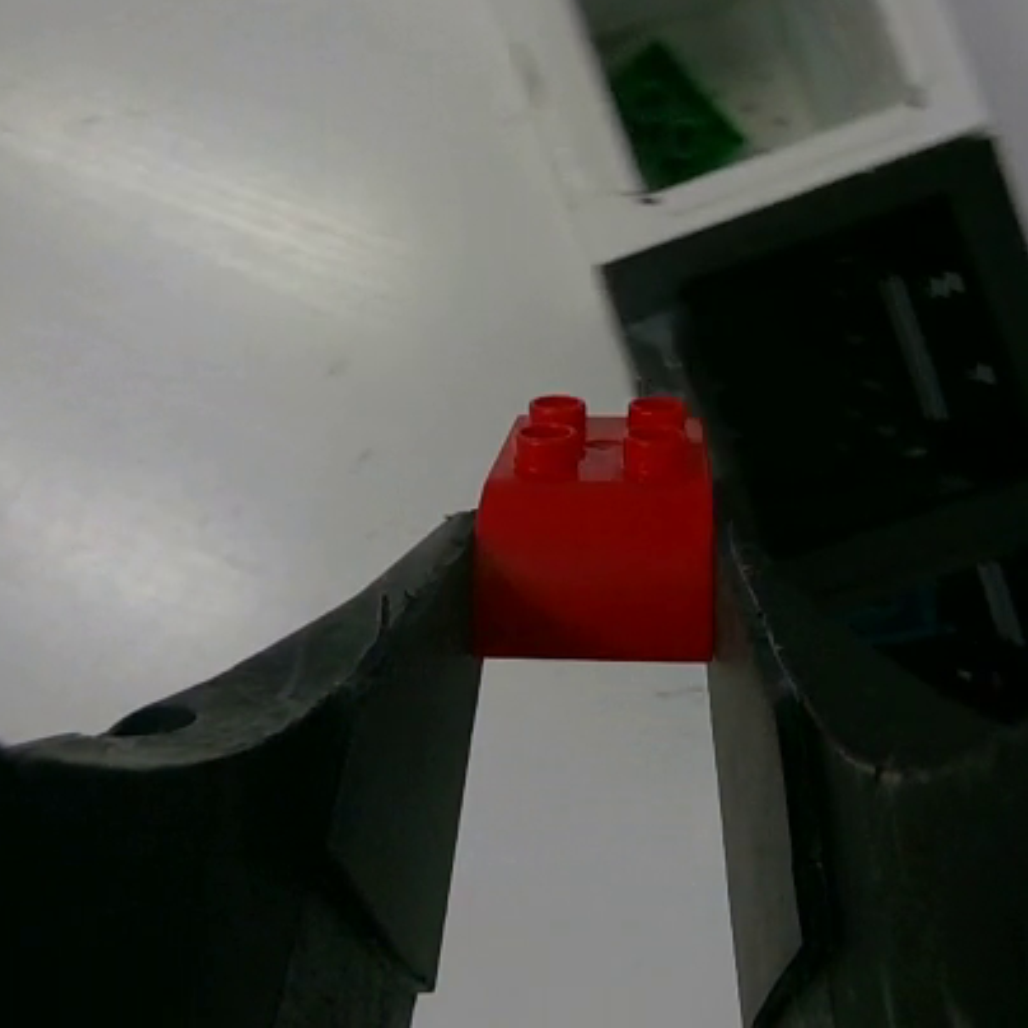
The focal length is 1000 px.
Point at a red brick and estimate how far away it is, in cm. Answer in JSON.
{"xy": [596, 530], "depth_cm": 13.4}
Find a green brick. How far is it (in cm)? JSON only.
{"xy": [678, 115], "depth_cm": 33.6}
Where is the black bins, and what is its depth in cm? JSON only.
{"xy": [891, 370], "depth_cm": 35.5}
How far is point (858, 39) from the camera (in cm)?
27.8
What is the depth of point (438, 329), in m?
0.380
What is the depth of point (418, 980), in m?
0.102
